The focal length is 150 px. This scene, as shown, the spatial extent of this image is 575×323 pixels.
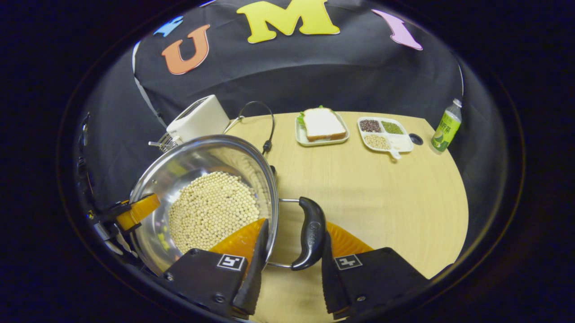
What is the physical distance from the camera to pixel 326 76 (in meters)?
0.456

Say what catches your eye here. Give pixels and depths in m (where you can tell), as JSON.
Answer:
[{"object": "green bottle", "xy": [447, 126]}, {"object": "wooden table", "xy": [382, 197], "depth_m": 0.252}, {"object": "divided dish", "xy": [386, 133], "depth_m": 0.340}, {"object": "sandwich plate", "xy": [321, 126], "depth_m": 0.373}]

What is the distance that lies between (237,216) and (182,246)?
4.84 inches

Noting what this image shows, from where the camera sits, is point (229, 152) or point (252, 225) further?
point (229, 152)

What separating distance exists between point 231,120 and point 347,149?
493 mm

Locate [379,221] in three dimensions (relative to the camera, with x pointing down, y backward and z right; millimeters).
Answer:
(127, -221, 179)

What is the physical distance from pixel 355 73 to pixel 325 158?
16.96 inches

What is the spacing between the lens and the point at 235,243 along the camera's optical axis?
0.088 m

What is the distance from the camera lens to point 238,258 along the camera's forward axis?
2.58 inches

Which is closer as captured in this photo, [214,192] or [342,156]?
[214,192]

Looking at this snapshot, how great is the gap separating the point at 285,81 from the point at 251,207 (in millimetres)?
545

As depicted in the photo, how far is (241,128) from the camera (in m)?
0.513

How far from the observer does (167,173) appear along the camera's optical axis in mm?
204

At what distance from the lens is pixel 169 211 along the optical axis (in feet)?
0.626

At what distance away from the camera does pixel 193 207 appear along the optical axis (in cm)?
19.4

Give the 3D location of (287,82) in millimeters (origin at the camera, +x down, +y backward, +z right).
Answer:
(-378, -499, -5)

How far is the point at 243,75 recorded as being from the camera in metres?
0.472

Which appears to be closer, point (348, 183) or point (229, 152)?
point (229, 152)
